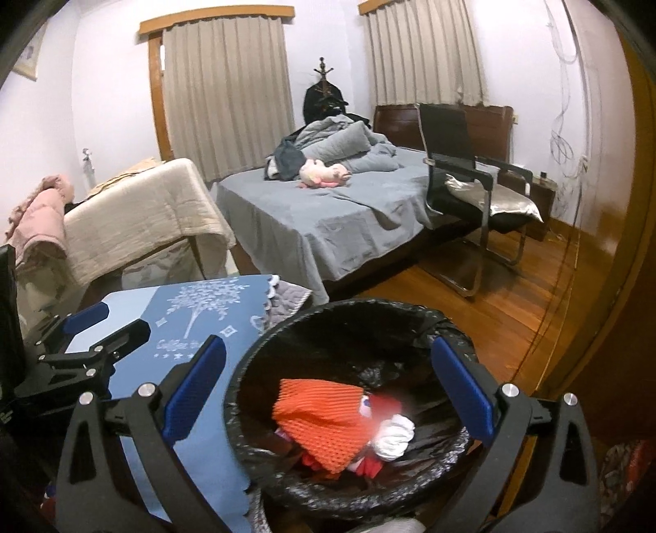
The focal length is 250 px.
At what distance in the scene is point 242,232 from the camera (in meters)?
1.750

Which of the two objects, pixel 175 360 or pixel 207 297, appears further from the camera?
pixel 207 297

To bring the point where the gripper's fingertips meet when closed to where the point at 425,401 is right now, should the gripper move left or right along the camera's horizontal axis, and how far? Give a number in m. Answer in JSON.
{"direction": "right", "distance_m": 0.148}

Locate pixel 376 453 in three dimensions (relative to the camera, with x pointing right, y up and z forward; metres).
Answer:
(0.070, -0.273, 0.294)

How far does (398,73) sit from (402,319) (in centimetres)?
295.4

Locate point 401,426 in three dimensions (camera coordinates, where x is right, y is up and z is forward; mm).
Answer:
(108, -237, 313)

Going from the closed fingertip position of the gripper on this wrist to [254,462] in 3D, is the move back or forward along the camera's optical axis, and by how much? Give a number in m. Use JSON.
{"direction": "forward", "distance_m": 0.071}

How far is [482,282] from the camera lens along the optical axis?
120.6 centimetres

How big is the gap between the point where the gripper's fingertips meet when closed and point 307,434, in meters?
0.263

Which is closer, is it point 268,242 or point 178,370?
point 178,370

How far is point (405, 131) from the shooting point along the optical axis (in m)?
2.494

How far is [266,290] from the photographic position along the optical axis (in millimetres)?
538

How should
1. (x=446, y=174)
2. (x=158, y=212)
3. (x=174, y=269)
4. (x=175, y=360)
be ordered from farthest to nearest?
(x=174, y=269) → (x=446, y=174) → (x=158, y=212) → (x=175, y=360)

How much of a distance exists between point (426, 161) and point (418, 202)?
8.88 inches

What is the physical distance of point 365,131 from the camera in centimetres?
153.2

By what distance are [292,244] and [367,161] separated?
94.4 cm

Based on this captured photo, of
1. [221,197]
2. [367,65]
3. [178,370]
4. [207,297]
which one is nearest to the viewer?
[178,370]

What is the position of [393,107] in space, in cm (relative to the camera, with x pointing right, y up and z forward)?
(76.3, 190.6, 245.4)

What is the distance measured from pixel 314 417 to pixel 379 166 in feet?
5.205

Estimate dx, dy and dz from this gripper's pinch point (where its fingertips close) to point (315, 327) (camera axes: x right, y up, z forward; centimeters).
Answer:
(-2.4, -6.4, 29.6)

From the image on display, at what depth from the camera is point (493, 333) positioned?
908mm

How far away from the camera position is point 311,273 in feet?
3.118

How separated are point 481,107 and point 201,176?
291.9 centimetres

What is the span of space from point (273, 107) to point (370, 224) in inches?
91.79

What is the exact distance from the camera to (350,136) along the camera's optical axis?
152.9 centimetres

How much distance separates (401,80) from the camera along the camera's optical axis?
7.116ft

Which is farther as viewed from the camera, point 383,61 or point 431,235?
point 383,61
